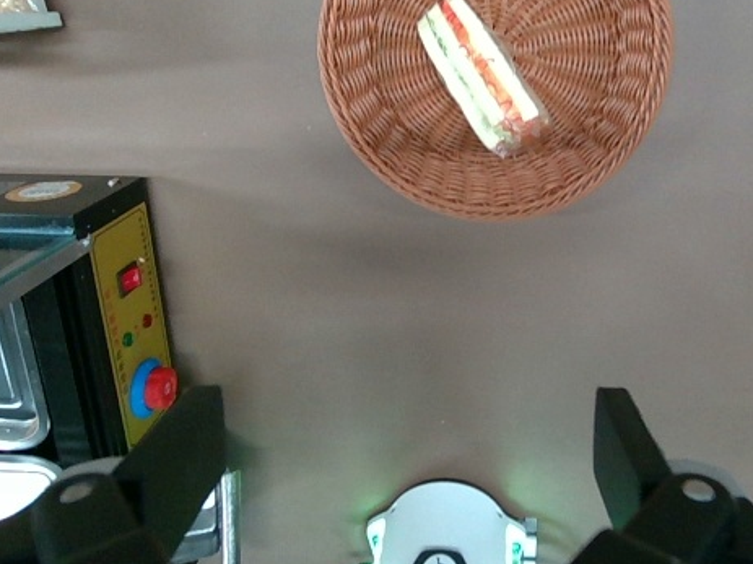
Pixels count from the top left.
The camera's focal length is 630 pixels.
**Question:** In this wrist-cam shot, is the sandwich on the left or the right side of the fingers? Use a full sentence.
**Answer:** To center on the sandwich, the arm must translate right.

**Question:** remaining end effector advance to the sandwich? Roughly is fine. Use a full sentence.
**Answer:** The forward offset of the sandwich from the gripper's fingertips along the tool axis is 35cm.

